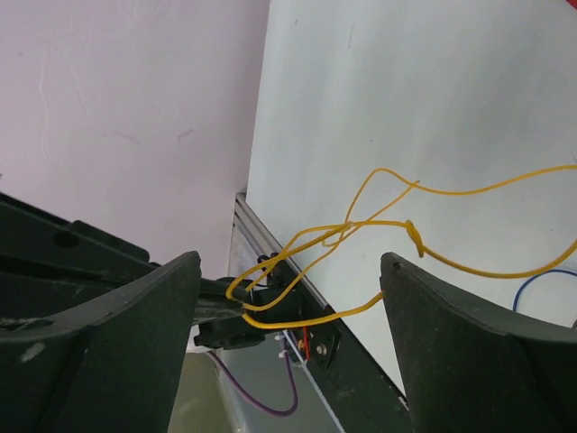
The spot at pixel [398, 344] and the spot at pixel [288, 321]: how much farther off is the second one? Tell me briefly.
Looks like 370 mm.
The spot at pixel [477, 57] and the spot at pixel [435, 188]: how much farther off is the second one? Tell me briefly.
Looks like 41 mm.
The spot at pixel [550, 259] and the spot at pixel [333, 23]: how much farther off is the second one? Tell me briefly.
Looks like 192 mm.
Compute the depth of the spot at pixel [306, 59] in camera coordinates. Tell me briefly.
471 mm or so.
